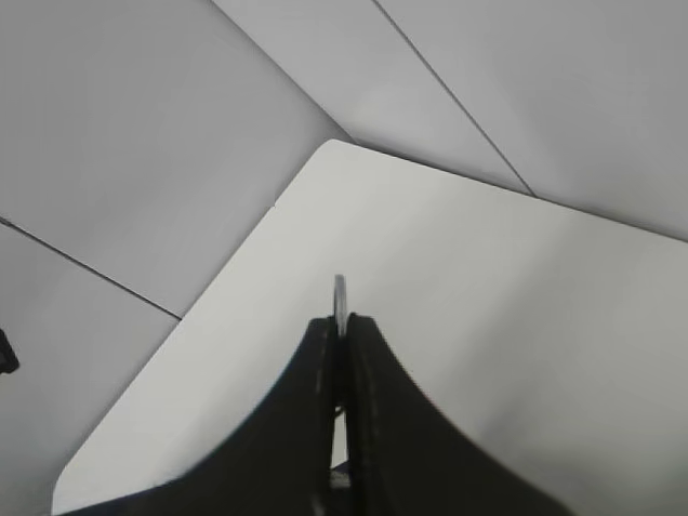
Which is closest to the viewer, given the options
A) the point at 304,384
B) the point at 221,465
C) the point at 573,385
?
the point at 221,465

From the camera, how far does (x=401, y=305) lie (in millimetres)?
447

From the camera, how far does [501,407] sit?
0.33 meters

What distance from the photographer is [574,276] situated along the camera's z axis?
13.34 inches

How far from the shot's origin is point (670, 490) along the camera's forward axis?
0.24m

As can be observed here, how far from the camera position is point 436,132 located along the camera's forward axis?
460 mm

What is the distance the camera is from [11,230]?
25.93 inches

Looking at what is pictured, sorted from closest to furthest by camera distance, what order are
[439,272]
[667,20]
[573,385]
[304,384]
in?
1. [304,384]
2. [667,20]
3. [573,385]
4. [439,272]

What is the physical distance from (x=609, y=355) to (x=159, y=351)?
25.50 inches

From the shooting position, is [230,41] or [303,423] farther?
[230,41]

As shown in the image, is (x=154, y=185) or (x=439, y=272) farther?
(x=154, y=185)

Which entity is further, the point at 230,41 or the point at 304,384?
the point at 230,41

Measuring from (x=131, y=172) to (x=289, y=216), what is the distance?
8.41 inches

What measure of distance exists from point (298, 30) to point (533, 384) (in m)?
0.38

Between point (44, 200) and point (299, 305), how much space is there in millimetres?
358

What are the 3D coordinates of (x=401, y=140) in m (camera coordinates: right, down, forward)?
(0.063, -0.128, 0.571)

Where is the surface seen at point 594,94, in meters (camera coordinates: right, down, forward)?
(0.117, -0.076, 0.247)

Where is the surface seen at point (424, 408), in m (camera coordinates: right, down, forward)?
(0.012, 0.023, 0.081)

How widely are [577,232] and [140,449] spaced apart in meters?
0.56

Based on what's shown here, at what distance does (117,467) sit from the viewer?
67.7 centimetres

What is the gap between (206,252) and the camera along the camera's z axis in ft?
2.55

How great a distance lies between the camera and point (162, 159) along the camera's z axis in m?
0.71

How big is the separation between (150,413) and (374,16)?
56.8cm
